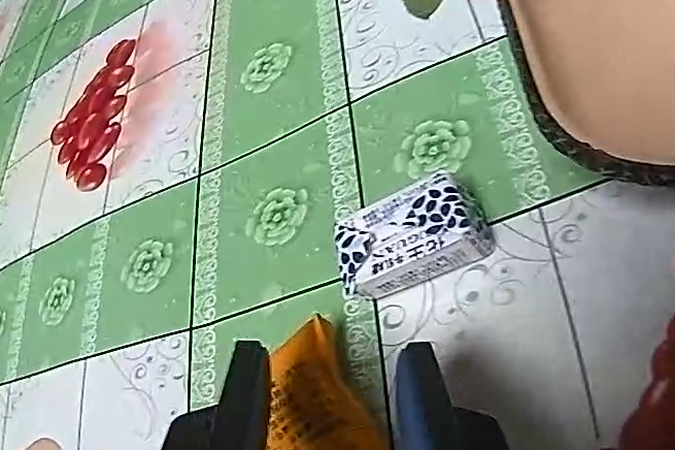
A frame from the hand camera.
the blue-and-white candy real width - 0.023 m.
approx. length of the blue-and-white candy - 0.037 m.
